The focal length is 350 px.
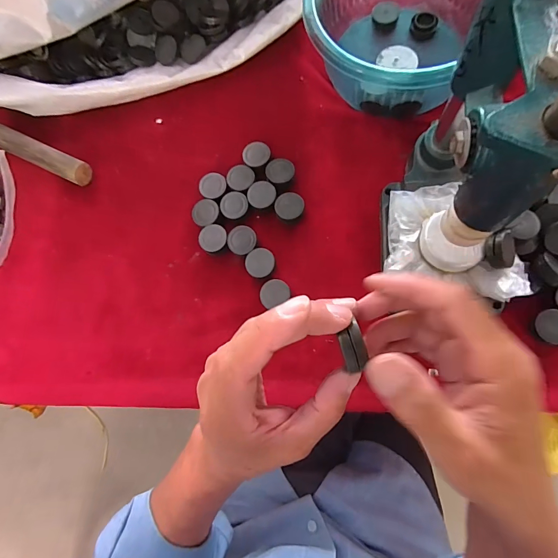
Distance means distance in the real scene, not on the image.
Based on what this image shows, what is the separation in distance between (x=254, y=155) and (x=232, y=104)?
0.093 metres

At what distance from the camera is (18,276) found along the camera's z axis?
1.432 ft

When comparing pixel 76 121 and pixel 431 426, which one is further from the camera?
pixel 76 121

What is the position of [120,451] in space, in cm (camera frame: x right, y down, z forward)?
(-47.4, 51.5, 101.2)

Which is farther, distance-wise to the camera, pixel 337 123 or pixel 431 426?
pixel 337 123

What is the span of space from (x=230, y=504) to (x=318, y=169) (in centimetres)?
42.2

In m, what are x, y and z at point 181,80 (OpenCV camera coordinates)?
(-0.123, -0.249, 0.448)

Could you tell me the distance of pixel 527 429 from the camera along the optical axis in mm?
171

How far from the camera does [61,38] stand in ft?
1.404

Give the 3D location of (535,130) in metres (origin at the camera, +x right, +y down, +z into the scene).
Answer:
(0.128, -0.074, 0.178)

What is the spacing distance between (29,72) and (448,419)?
1.941 ft

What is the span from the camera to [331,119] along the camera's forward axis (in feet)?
1.408

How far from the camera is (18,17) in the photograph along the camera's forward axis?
0.401m

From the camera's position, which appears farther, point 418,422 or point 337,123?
point 337,123

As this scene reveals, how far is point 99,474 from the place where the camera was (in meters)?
1.003

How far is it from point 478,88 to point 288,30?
26.9 centimetres

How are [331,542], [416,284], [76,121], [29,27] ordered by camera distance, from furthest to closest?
1. [76,121]
2. [29,27]
3. [331,542]
4. [416,284]

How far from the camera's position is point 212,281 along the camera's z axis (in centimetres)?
39.9

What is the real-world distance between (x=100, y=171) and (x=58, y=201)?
66mm

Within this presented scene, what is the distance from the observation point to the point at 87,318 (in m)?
0.412

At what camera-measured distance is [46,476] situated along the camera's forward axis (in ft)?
3.359

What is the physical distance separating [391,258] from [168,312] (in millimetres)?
256

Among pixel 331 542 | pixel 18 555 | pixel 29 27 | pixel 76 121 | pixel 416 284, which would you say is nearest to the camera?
pixel 416 284
